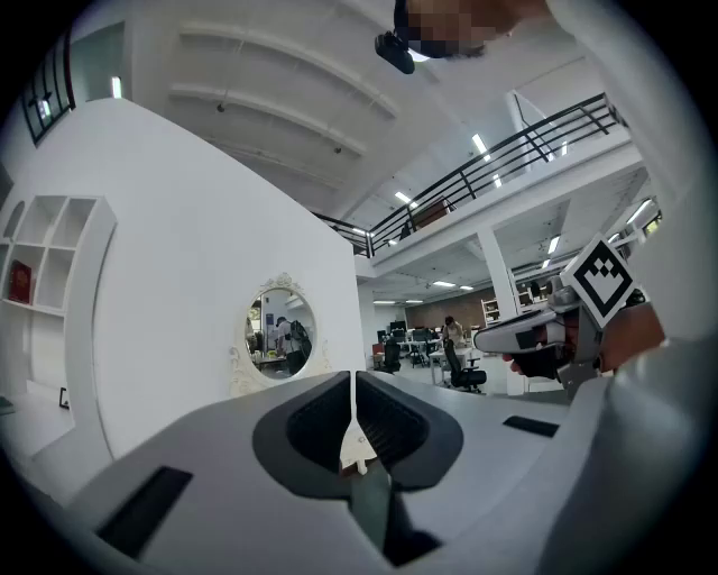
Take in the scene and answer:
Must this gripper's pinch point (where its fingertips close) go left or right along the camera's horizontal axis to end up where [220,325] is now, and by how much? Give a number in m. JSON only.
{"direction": "left", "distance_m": 0.749}

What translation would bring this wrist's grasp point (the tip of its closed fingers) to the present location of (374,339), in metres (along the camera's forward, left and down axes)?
(4.821, -0.513, 1.532)

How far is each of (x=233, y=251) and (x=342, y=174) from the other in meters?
5.121

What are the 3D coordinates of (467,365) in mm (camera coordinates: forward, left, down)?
(2839, -2196, 1564)

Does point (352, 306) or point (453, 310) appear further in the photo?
point (453, 310)

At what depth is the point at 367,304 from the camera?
5.175 meters

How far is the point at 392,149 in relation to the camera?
3579mm

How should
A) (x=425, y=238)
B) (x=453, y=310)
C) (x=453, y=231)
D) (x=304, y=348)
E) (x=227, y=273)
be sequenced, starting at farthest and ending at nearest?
(x=453, y=310) → (x=425, y=238) → (x=453, y=231) → (x=304, y=348) → (x=227, y=273)

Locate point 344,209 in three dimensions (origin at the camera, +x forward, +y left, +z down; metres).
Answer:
(5.134, 0.378, -2.491)

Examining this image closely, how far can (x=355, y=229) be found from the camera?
4195 millimetres

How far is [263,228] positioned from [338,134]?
4433 millimetres

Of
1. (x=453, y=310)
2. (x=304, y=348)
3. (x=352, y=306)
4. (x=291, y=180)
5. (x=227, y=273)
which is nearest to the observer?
(x=227, y=273)

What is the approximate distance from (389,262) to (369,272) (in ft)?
1.828

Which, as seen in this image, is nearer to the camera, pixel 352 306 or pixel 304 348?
pixel 304 348

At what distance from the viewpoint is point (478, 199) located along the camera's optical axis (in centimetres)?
208.9

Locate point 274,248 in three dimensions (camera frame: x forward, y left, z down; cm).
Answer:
(109.9, 57.6, -26.8)

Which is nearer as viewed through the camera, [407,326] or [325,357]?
[325,357]

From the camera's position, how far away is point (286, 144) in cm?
362.5

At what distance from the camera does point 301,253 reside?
123.8 centimetres

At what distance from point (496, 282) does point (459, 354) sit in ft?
5.698

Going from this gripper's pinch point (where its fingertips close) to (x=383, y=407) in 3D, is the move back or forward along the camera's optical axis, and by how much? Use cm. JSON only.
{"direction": "back", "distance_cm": 3.5}

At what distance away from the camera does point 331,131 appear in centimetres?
348.6

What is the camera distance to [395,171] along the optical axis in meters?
3.639

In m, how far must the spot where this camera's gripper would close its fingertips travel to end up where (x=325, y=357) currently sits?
1.126

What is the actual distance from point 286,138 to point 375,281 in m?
4.593

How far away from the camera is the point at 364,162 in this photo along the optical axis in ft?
14.190

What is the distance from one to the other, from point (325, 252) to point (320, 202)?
526.6cm
